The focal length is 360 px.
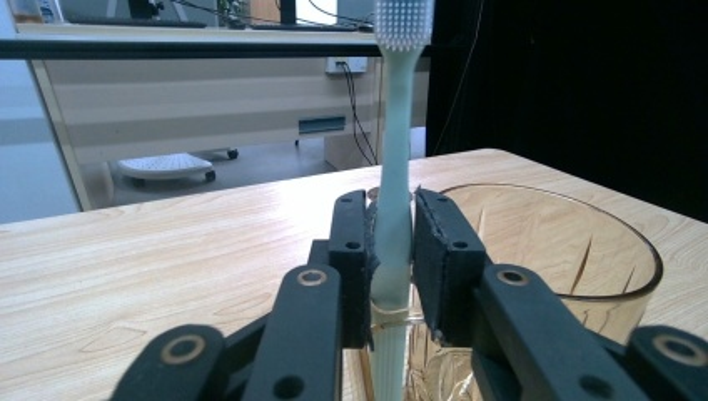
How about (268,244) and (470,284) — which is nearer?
(470,284)

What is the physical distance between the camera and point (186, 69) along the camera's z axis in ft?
4.29

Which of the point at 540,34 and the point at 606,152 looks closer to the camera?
the point at 606,152

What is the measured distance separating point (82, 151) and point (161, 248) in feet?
4.23

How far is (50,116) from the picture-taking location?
1187 mm

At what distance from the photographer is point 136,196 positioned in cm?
184.5

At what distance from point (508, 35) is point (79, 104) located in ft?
5.12

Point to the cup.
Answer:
[576, 251]

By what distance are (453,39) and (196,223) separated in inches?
53.20

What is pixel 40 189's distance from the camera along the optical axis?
1251mm

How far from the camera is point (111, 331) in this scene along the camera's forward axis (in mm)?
211

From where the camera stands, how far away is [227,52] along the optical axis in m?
1.05

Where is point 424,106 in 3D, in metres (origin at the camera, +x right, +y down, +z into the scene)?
(0.331, -0.444, 1.700)

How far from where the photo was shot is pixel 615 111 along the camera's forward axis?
3.676 ft

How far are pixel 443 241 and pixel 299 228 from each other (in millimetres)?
261

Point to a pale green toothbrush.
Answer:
(394, 167)

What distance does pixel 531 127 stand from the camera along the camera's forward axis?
1404 mm

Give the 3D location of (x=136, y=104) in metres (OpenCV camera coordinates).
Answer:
(-0.778, -0.343, 1.284)
